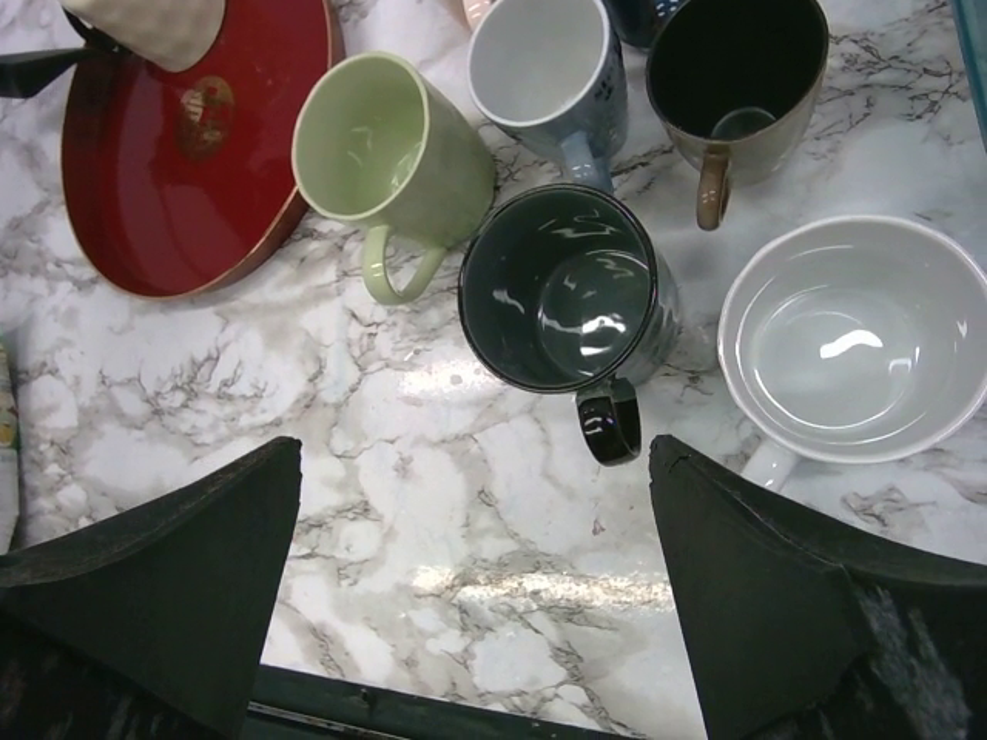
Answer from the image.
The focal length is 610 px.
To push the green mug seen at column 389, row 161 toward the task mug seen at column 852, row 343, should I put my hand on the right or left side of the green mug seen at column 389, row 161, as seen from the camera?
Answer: left
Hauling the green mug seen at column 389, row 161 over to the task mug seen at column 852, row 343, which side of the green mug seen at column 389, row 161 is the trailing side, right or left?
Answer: left
